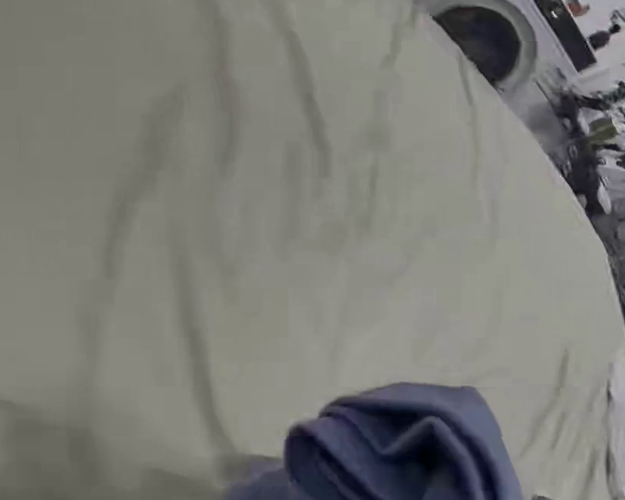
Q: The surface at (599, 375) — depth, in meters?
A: around 0.682 meters
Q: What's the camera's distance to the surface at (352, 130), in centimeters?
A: around 44.4 centimeters
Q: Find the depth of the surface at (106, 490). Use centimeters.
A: around 18.1 centimeters
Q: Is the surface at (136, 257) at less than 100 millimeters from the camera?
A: no
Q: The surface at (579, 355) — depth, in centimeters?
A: around 64.0 centimeters
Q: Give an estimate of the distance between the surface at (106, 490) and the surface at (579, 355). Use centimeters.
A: around 72.9 centimeters
